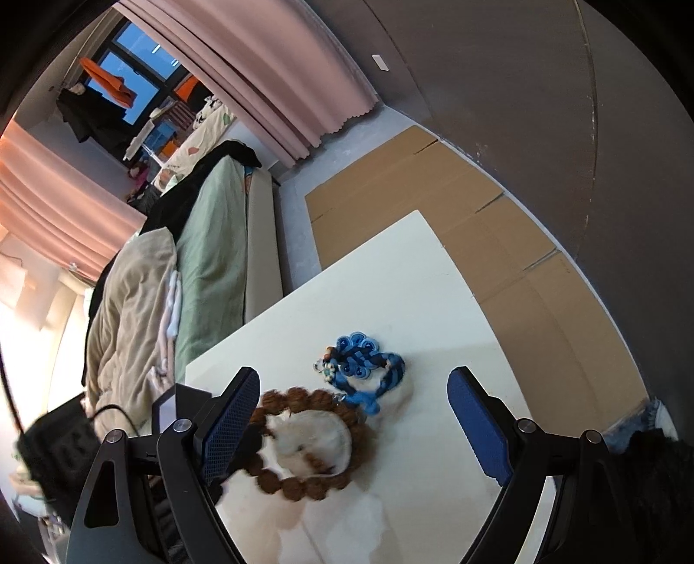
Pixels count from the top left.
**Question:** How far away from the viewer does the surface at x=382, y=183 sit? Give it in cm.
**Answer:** 100.6 centimetres

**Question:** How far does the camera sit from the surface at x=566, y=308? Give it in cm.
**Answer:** 47.9 centimetres

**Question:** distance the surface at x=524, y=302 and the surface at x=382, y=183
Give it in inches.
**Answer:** 28.3 inches

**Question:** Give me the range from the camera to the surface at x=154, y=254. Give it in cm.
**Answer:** 61.5 centimetres

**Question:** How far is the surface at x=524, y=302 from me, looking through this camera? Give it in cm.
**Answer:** 54.9 centimetres

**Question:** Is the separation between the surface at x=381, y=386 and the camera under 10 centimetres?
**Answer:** no

